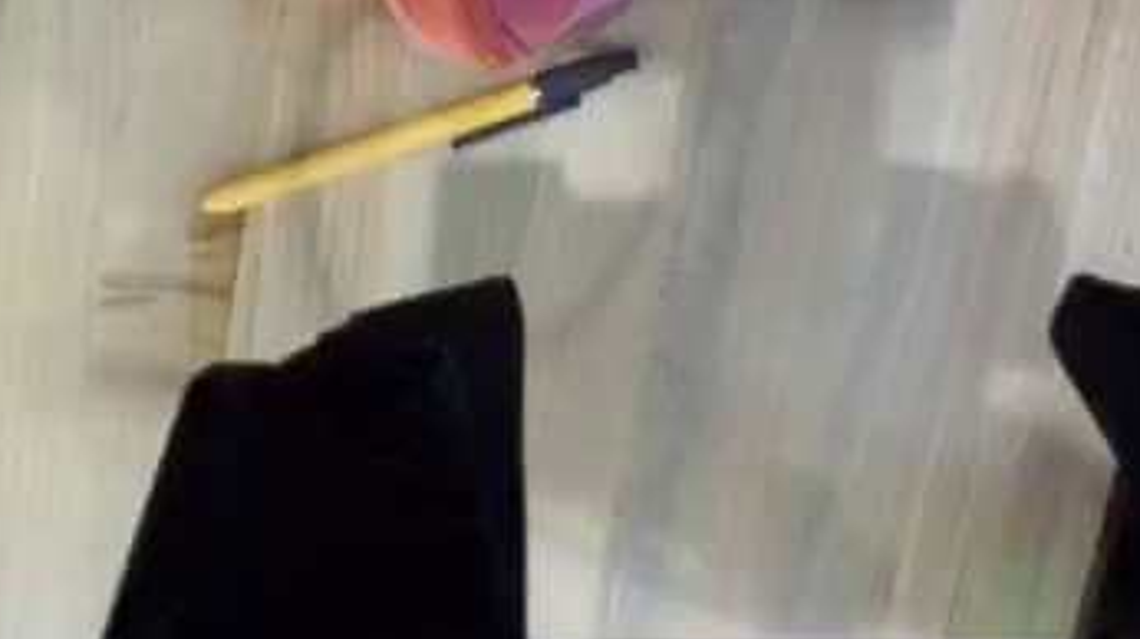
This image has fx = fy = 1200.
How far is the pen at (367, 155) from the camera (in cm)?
38.5
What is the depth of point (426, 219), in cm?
38.8
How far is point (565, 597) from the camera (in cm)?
39.7
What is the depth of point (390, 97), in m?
0.384
